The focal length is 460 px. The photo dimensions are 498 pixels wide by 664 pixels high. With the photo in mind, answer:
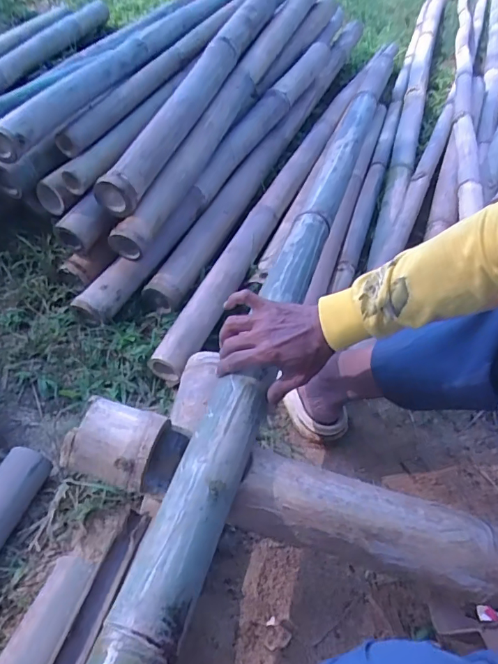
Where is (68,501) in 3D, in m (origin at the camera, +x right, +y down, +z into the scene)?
(-0.240, 0.226, 0.617)

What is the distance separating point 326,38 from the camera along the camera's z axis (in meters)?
1.299

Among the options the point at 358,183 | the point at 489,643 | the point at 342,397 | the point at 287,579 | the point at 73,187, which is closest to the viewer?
the point at 489,643

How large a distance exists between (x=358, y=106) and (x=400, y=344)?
2.432 feet

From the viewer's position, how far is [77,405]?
73.8cm

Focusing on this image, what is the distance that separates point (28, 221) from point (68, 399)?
484 millimetres

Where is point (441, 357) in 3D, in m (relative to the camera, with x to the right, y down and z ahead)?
(0.241, 0.032, 0.582)

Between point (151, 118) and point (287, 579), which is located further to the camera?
point (151, 118)

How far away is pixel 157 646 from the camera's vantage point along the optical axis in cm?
36.4

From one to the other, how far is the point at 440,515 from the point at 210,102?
2.937ft

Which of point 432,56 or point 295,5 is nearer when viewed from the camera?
point 295,5

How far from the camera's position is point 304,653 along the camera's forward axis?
55.2 cm

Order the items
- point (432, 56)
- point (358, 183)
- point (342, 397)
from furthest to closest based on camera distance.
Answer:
point (432, 56), point (358, 183), point (342, 397)

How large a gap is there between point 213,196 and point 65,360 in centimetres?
49.5

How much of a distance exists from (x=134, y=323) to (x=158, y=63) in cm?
56.1

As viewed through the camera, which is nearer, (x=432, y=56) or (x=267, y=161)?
(x=267, y=161)

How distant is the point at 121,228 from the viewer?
85.5 cm

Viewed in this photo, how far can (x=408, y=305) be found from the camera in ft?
1.513

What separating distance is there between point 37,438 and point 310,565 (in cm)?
44.4

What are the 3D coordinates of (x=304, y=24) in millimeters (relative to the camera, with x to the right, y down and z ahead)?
(142, -785, 1182)

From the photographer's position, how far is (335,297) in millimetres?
520

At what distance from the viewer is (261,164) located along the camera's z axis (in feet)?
3.720

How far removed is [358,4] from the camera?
1831mm
